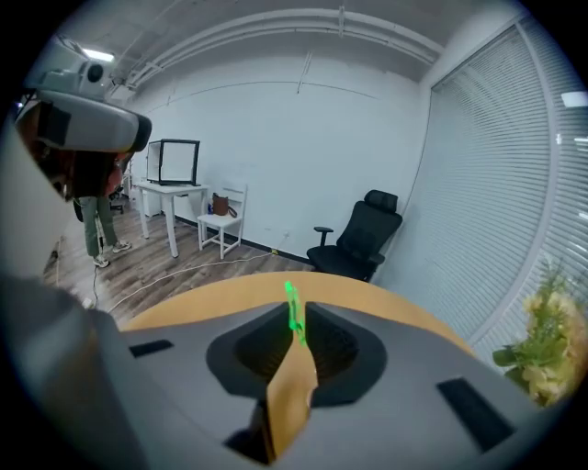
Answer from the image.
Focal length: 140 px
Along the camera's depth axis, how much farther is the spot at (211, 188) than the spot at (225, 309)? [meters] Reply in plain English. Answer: 1.50 m farther.
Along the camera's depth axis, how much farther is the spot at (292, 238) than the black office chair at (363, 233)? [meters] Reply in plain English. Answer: 0.43 m farther.
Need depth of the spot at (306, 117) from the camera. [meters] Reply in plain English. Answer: 1.28 m or so.
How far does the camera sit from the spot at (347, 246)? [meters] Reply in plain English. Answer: I'd estimate 1.49 m.
